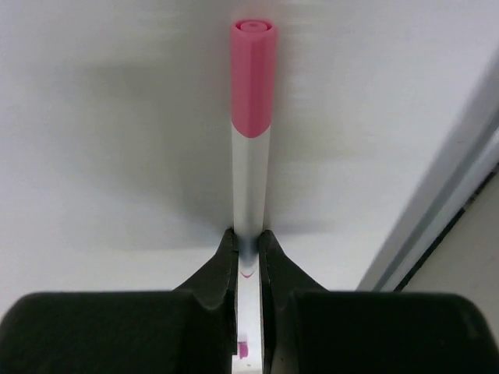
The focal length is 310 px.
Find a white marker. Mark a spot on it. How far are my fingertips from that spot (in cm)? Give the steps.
Where the fingertips would meet: at (249, 235), depth ≈ 14.9 cm
White marker: at (253, 38), depth ≈ 7.7 cm
Forward = object depth − fingertip depth = 7.7 − 14.9 = -7.2 cm
Right of the fingertips ≈ 0.2 cm
Down from the fingertips ≈ -6.0 cm
Distance = √(forward² + right² + down²) = √((-7.2)² + 0.2² + (-6.0)²) = 9.4 cm
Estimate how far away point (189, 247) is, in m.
0.159
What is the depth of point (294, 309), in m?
0.041
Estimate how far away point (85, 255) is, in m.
0.156
